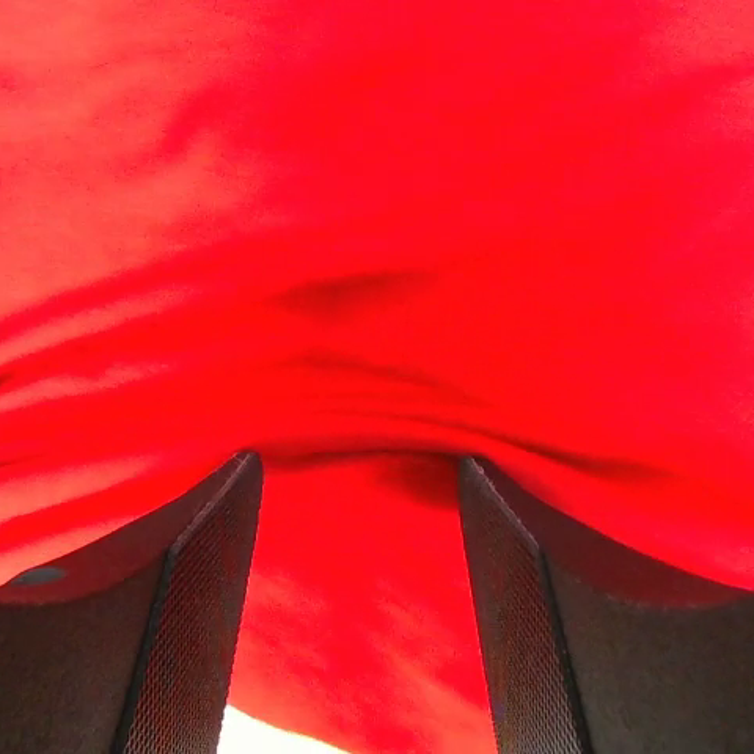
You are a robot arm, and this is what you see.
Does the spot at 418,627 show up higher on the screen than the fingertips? No.
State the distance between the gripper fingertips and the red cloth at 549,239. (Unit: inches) About 2.6 inches.
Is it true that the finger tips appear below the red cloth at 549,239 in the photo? Yes.
